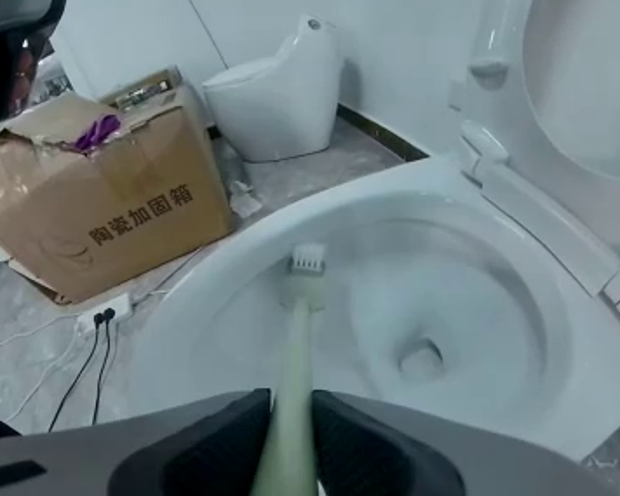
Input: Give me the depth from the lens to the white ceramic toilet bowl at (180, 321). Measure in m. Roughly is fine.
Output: Its depth is about 0.23 m.
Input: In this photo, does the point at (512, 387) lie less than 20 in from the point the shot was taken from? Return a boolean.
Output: true
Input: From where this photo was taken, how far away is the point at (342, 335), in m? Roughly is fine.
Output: Depth: 0.39 m.
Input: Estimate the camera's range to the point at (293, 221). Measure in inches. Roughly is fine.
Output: Approximately 12 in.
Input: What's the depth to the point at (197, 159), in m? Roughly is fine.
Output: Looks like 0.71 m.
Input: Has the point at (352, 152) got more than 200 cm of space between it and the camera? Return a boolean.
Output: false
